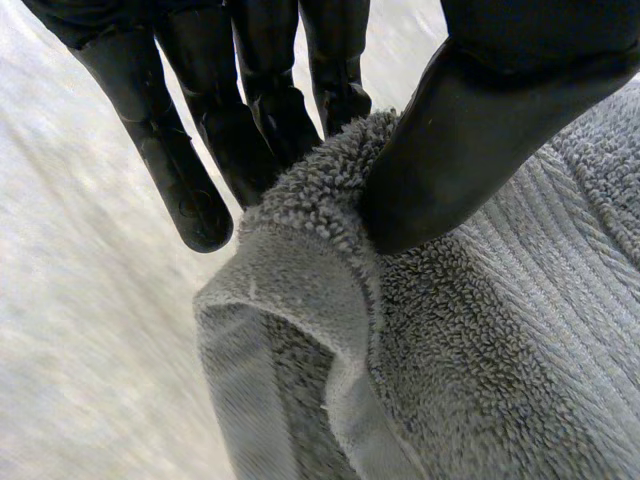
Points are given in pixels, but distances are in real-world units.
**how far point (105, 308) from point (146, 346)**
8.6 centimetres

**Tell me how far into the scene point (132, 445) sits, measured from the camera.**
56.3 centimetres

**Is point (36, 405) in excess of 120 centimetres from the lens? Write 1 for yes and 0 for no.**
0

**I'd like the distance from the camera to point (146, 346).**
61.1 centimetres

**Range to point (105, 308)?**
60.2 centimetres

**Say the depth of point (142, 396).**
58.7 centimetres

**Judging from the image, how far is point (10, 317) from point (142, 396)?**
21.2 centimetres

